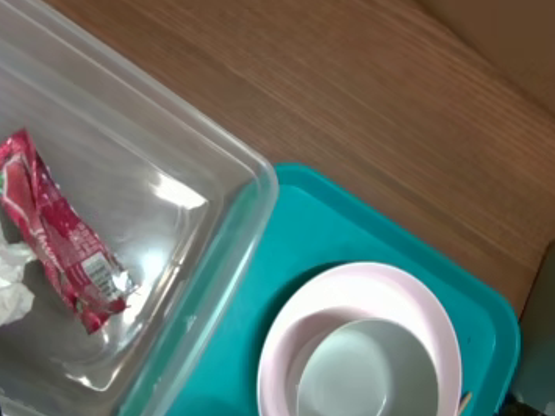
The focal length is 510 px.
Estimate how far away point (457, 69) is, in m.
0.478
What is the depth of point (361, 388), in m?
0.412
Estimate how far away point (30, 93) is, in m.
0.347
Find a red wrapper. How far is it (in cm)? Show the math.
Position in the image: (86, 274)
Edge pixels: (33, 248), (77, 216)
Span in pixels = √((77 - 33)² + (248 - 216)²) = 54 px
True span ≈ 3.4 cm
Depth = focal length × true span / span in pixels = 510 × 3.4 / 54 = 32.1 cm
